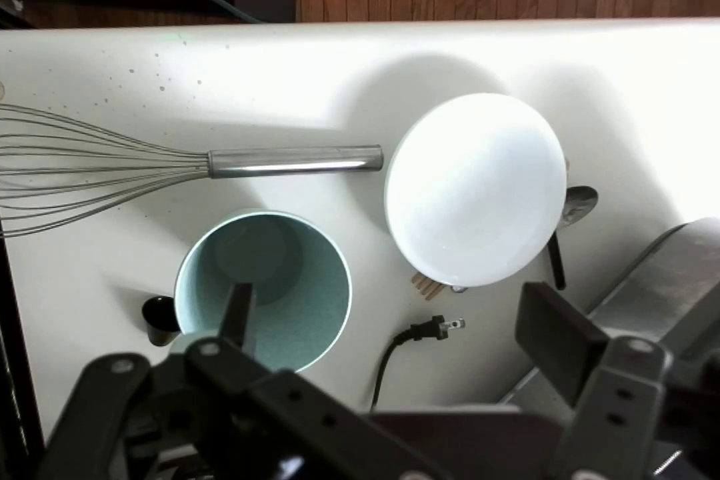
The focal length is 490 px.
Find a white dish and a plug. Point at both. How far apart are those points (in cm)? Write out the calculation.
White dish: at (477, 190), depth ≈ 36.6 cm
Plug: at (434, 327), depth ≈ 39.7 cm
Gap across the image ≈ 11.1 cm
Depth gap = 39.7 − 36.6 = 3.1 cm
Distance = √(gap across the image² + depth gap²) = √(11.1² + 3.1²) = 11.5 cm
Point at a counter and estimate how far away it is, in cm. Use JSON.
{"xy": [294, 87], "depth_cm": 34.5}
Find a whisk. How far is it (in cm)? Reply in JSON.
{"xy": [224, 165], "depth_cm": 32.2}
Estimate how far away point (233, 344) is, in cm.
12.0
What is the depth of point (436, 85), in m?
0.360
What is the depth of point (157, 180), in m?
0.346
